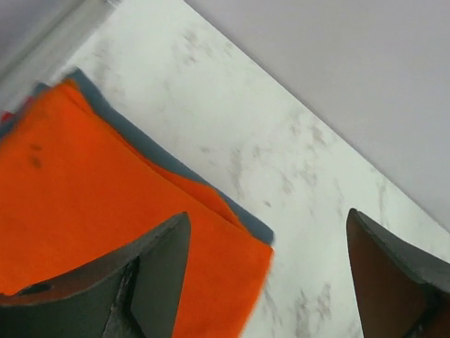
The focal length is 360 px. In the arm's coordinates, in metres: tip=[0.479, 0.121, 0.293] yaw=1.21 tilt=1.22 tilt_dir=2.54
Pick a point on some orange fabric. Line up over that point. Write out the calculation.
Orange fabric: pixel (64, 192)
Where the gripper would land: (124, 252)
Gap right in the image ≈ -0.069 m
Gap up in the image ≈ 0.032 m
Image right, in the arm's axes = (cos(yaw), sin(yaw)) = (cos(1.21), sin(1.21)) = (0.353, 0.936)
Image up, in the arm's axes = (-sin(yaw), cos(yaw)) = (-0.936, 0.353)
Move = gap right × image right + gap up × image up = -0.069 × (0.353, 0.936) + 0.032 × (-0.936, 0.353) = (-0.054, -0.053) m
New position = tip + move = (0.479, 0.121) + (-0.054, -0.053) = (0.425, 0.068) m
Distance to move = √((-0.054)² + (-0.053)²) = 0.076 m
Lined up before moving (within 0.02 m)? 0.076 ≥ 0.02, so no
